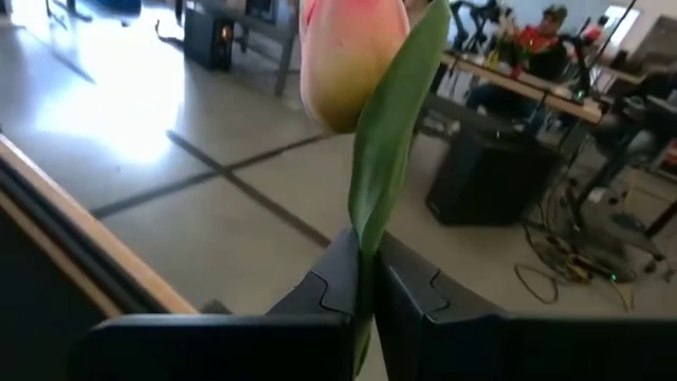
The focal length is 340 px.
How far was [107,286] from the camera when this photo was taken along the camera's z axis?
287 mm

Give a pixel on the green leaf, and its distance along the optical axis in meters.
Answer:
(368, 249), 0.091 meters

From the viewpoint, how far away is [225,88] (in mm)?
2929

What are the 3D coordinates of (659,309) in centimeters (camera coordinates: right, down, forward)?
(186.9, 71.0, 196.8)

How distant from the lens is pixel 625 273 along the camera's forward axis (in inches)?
85.61

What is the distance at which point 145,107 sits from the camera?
230.8cm

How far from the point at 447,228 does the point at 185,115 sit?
188.8cm

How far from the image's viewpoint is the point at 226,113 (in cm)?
253.9

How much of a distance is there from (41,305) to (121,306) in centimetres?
5.8

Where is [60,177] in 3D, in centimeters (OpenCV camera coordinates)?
(-126.4, -4.4, 155.7)

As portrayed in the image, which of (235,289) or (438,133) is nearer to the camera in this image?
(235,289)

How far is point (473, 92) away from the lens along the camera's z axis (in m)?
2.639

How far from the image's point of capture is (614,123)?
104.47 inches

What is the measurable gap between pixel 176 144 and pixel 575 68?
2.731 metres

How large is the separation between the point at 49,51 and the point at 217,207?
222.4 cm

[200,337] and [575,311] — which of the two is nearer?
[200,337]

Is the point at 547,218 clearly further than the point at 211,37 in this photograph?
No

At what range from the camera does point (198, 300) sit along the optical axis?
122.8 centimetres
